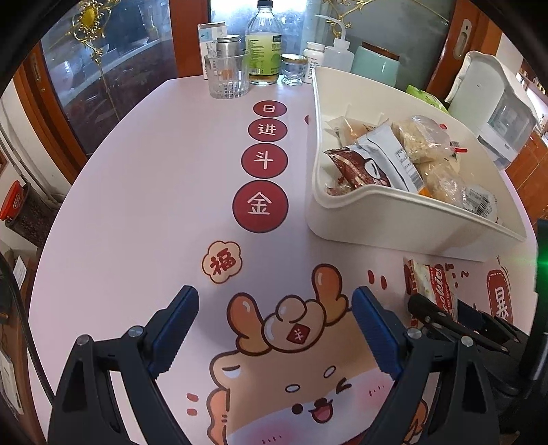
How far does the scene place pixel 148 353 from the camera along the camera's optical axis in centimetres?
6.0

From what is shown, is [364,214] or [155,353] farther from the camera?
[364,214]

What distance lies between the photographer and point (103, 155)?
0.809ft

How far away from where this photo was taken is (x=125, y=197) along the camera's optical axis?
0.207 meters

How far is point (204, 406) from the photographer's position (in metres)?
0.116

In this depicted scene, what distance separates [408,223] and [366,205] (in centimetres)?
4.6

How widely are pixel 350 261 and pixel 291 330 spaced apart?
8.3 cm

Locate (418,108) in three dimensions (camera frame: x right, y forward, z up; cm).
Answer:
(24.2, 24.0, 20.5)

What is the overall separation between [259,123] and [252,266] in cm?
21.7

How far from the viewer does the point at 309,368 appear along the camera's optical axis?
0.138 metres

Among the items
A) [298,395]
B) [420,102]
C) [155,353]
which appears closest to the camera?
[155,353]

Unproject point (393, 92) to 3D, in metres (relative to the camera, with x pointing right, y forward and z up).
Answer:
(0.188, 0.235, 0.217)

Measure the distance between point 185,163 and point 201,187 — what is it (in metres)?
0.050

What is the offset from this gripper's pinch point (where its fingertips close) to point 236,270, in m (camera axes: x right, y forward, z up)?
(-0.030, 0.045, 0.002)

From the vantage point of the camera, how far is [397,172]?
0.587ft

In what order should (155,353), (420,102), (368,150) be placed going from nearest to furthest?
1. (155,353)
2. (368,150)
3. (420,102)

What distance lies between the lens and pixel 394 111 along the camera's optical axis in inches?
10.29

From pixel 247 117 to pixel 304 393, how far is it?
1.150 ft

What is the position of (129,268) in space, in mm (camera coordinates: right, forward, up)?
(-138, 167, -35)

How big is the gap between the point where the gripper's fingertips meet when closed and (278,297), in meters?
0.040

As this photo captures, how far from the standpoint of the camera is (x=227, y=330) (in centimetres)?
15.0

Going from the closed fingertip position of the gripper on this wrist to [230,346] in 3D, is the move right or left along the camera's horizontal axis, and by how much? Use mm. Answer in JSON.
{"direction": "left", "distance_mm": 32}

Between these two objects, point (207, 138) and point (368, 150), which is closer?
point (368, 150)

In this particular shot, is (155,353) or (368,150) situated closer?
(155,353)

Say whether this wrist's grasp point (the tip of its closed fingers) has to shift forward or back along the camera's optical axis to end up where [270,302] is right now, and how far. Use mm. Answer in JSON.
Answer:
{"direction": "forward", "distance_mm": 33}

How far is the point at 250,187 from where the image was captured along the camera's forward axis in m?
0.220

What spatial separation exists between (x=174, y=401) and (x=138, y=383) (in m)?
0.121
